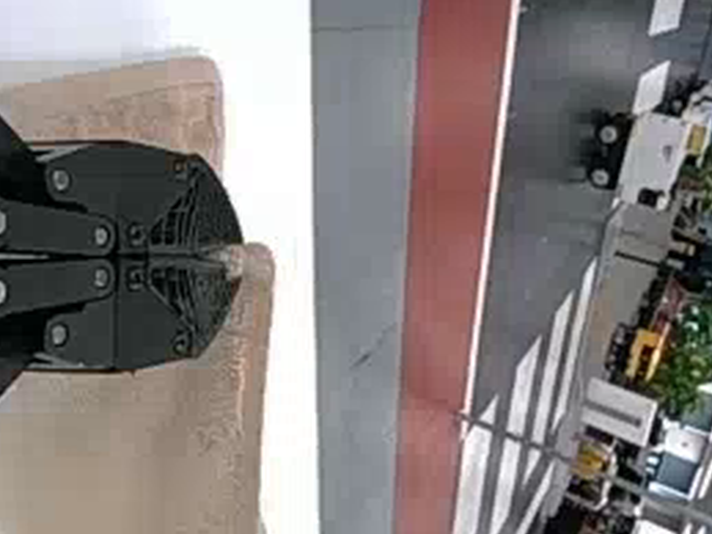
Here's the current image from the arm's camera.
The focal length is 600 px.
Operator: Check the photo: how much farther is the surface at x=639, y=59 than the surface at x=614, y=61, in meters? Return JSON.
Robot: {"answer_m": 0.82}
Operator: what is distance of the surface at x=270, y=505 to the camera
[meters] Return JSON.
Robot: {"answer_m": 0.58}
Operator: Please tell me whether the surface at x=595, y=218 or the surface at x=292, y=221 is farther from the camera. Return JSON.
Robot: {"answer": "surface at x=595, y=218"}
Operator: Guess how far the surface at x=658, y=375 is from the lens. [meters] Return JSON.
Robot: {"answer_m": 9.44}
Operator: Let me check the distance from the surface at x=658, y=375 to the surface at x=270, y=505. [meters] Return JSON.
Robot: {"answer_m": 10.37}
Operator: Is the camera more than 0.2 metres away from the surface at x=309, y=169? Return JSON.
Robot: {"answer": true}
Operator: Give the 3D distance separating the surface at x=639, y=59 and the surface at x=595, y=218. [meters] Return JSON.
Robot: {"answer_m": 1.63}
